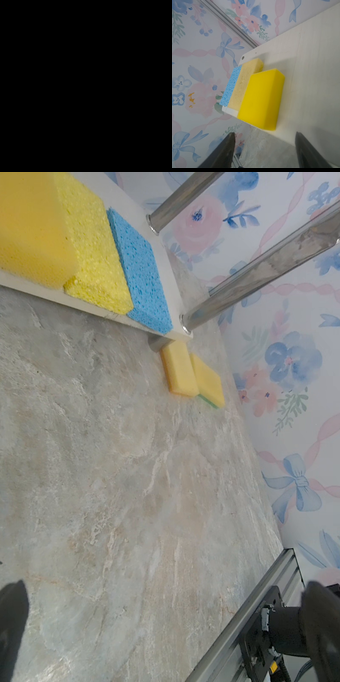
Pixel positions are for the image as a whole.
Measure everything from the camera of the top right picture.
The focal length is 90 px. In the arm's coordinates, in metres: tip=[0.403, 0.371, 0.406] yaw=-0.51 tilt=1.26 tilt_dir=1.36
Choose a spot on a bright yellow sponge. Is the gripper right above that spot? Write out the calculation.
Bright yellow sponge: pixel (262, 99)
Spot straight below the gripper: (286, 142)
Error right in the picture ≈ -0.015 m
Error up in the picture ≈ 0.053 m
Picture right, in the arm's axes = (cos(yaw), sin(yaw)) = (cos(-0.51), sin(-0.51)) = (0.873, -0.488)
Picture up, in the arm's axes = (-sin(yaw), cos(yaw)) = (0.488, 0.873)
Move = error right · picture right + error up · picture up = -0.015 · (0.873, -0.488) + 0.053 · (0.488, 0.873) = (0.013, 0.054) m
Goal = tip + move = (0.403, 0.371) + (0.013, 0.054) = (0.416, 0.425) m
Length of the move = √(0.013² + 0.054²) = 0.056 m
Lined up (within 0.02 m)? 0.056 ≥ 0.02, so no
